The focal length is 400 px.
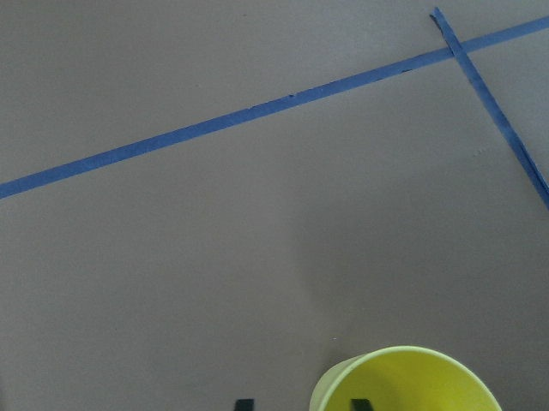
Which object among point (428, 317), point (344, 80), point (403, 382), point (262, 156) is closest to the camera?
point (403, 382)

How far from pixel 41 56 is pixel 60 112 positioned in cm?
4.9

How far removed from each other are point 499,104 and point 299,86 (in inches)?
5.74

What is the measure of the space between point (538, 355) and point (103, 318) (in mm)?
258

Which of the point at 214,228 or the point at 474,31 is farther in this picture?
the point at 474,31

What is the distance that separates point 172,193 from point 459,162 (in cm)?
19.4

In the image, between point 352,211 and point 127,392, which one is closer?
point 127,392

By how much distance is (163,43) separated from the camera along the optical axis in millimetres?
291

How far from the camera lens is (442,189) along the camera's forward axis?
0.266m

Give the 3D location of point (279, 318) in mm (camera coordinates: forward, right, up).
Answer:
(236, 3, -66)

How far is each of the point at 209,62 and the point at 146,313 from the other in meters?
0.178

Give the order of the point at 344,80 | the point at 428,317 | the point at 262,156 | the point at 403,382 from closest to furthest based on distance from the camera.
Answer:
the point at 403,382, the point at 428,317, the point at 262,156, the point at 344,80

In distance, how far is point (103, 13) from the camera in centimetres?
29.6

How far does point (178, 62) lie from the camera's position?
0.286 metres

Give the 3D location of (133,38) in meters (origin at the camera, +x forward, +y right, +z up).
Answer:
(0.291, -0.103, 0.124)

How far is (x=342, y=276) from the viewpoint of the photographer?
0.807 ft

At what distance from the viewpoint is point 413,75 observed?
0.293 metres

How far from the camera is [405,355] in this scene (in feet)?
0.686

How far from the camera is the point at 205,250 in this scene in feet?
0.809

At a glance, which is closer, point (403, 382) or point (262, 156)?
point (403, 382)

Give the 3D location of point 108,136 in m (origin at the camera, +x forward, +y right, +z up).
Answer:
(0.266, -0.111, 0.048)

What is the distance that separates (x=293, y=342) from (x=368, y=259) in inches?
2.70

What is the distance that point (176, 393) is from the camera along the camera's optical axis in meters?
0.222
